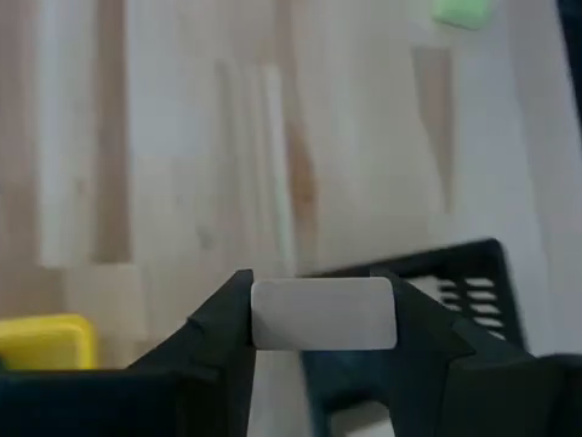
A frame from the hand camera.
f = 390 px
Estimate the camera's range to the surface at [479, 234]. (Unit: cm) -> Approximately 26.2 cm.
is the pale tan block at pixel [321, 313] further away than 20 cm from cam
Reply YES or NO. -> NO.
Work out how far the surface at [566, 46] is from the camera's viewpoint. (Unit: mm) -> Approximately 307 mm.
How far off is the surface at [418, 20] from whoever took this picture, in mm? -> Approximately 273 mm.
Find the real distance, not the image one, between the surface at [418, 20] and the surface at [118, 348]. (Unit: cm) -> Approximately 27.9 cm.
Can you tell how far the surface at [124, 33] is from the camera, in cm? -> Approximately 21.6 cm.
